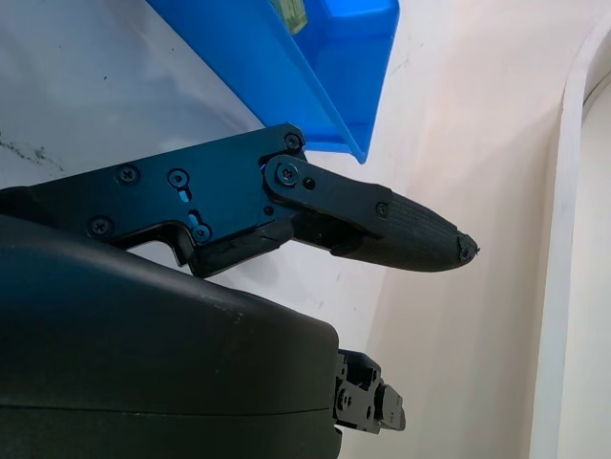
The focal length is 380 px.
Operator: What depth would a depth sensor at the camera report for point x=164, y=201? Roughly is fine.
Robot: Maybe 77 millimeters.
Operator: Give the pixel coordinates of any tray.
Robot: x=285, y=76
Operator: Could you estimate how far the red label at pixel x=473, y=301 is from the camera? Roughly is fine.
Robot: I don't see a red label.
